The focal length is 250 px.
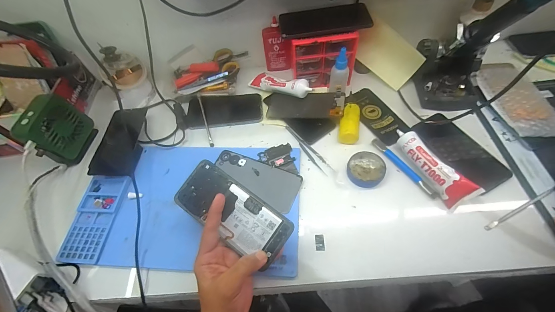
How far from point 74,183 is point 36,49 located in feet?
0.835

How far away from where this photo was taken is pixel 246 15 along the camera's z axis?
531 mm

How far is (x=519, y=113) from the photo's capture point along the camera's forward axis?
458 mm

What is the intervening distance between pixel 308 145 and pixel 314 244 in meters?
0.182

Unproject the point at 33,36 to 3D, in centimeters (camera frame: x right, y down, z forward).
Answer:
(-43.8, -21.4, 45.3)

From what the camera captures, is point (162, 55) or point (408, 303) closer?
point (162, 55)

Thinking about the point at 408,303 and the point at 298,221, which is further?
the point at 408,303

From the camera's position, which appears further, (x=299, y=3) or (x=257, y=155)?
(x=299, y=3)

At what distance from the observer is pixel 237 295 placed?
29.1 cm

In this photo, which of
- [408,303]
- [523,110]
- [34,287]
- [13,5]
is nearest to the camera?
[34,287]

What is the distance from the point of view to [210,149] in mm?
490

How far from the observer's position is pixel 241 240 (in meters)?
0.343

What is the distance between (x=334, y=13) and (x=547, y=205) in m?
0.494

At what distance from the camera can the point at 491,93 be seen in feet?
1.605

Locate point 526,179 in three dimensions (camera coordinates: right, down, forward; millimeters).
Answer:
(413, 38, 418)

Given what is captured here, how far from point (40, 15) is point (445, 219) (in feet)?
3.018

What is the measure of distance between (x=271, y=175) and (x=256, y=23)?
33.6 cm

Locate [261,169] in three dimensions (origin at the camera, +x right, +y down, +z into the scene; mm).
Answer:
(-29, 24, 453)

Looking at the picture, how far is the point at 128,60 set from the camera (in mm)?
531

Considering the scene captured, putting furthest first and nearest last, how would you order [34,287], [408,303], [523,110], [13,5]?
[408,303] > [13,5] > [523,110] > [34,287]

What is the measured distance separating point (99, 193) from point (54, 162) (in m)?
0.112

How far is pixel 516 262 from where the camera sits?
1.145 feet

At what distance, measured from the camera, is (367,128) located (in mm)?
492
